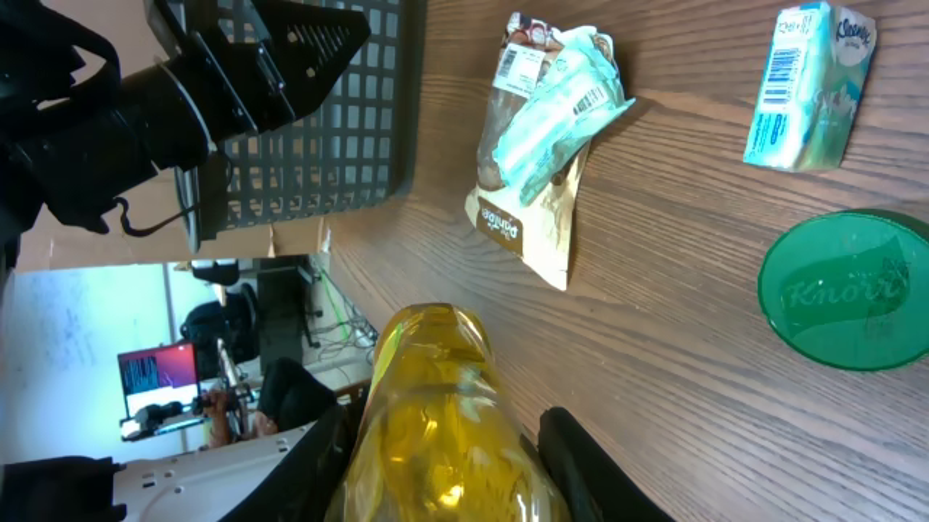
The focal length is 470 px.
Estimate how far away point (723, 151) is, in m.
0.30
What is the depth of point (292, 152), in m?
0.53
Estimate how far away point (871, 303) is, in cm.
18.1
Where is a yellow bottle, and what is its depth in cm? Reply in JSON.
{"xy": [446, 466], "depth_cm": 7.6}
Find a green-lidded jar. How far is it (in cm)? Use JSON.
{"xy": [844, 277], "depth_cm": 18.7}
